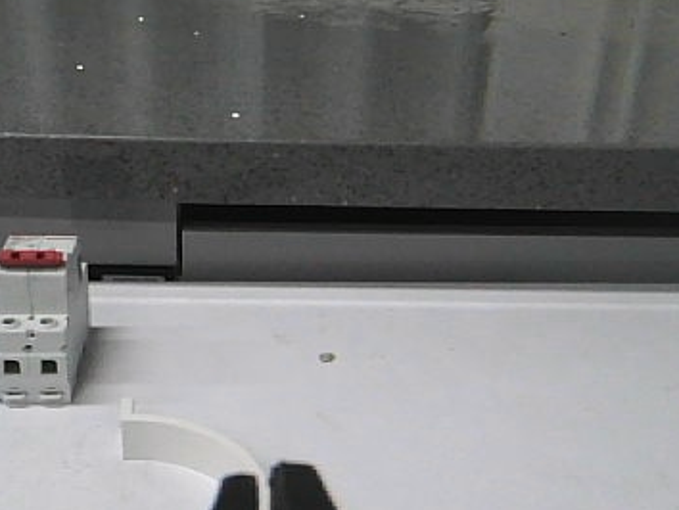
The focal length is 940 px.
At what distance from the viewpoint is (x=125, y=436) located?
1.374ft

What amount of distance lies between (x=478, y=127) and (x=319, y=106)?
0.331 ft

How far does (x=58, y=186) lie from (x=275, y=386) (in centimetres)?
17.3

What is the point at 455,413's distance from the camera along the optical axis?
1.556 ft

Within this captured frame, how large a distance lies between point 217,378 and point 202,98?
20.3cm

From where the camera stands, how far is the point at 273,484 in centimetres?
11.2

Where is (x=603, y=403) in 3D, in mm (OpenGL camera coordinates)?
(133, -76, -491)

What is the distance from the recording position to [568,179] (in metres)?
0.56

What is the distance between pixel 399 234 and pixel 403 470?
0.651 feet

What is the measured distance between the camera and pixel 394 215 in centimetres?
60.1

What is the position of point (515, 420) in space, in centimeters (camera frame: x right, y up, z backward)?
(8.6, -8.2, -47.1)

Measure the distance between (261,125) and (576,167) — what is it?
18.3 centimetres

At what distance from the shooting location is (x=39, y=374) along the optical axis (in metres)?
0.45

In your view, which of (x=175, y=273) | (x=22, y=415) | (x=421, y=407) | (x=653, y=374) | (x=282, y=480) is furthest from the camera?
(x=175, y=273)

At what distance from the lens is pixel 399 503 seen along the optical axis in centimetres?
40.7

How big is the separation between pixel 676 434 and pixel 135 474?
260 millimetres

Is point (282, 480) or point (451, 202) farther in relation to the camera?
point (451, 202)

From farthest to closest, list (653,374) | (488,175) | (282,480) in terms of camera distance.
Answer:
(488,175) > (653,374) > (282,480)

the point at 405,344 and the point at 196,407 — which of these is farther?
the point at 405,344

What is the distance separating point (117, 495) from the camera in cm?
39.7

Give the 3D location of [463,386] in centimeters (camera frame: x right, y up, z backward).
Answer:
(6.4, -6.9, -49.7)

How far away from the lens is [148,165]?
532 mm
